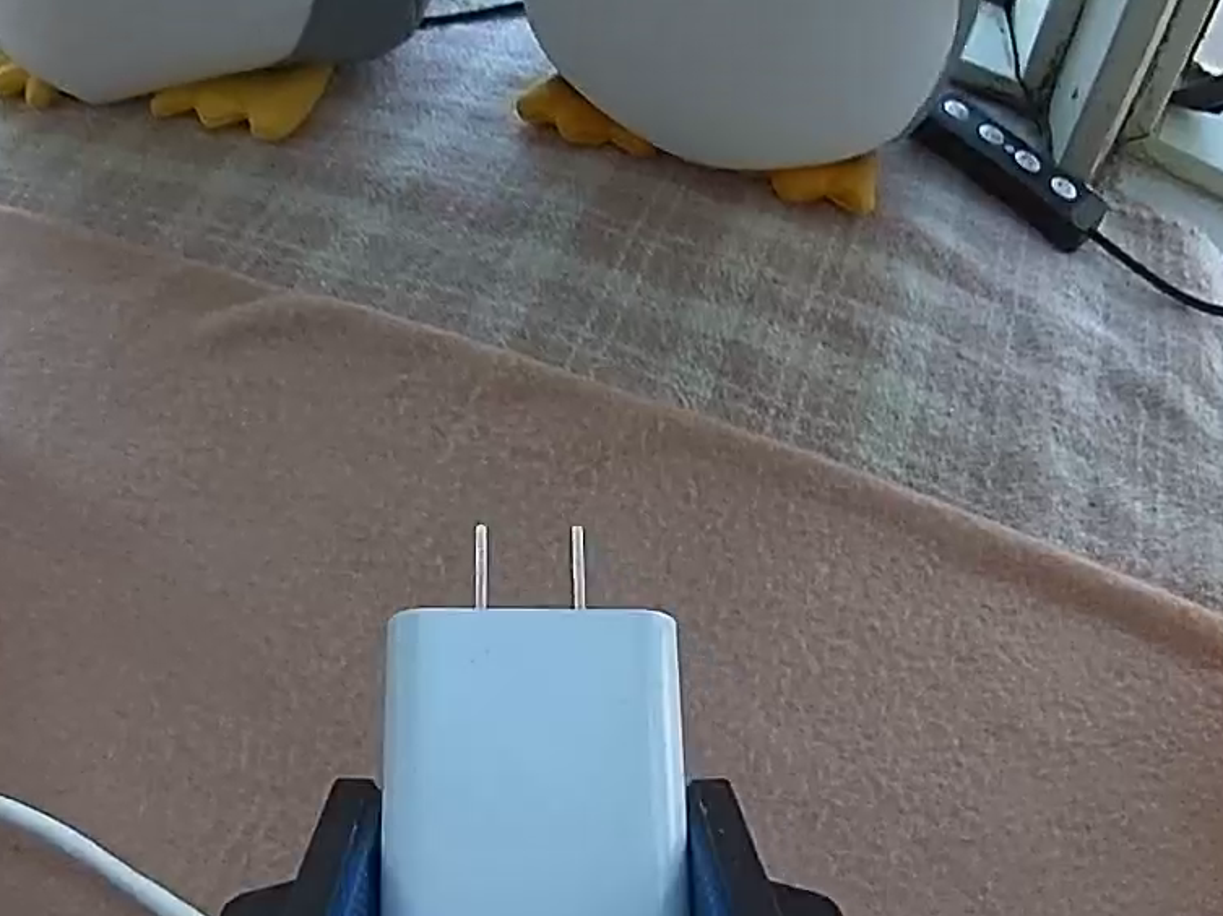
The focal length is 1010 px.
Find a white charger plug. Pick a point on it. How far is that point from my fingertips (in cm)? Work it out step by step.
Where the fingertips would meet: pixel (536, 829), depth ~ 12.9 cm
White charger plug: pixel (536, 730), depth ~ 11.2 cm
Forward = object depth - fingertip depth = 11.2 - 12.9 = -1.7 cm
Right of the fingertips ~ 0.0 cm
Down from the fingertips ~ -1.7 cm
Straight-line distance = sqrt(forward**2 + right**2 + down**2) = sqrt((-1.7)**2 + 0.0**2 + (-1.7)**2) = 2.4 cm
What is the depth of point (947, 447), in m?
0.224
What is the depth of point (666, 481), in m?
0.215
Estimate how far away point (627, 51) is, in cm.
23.9
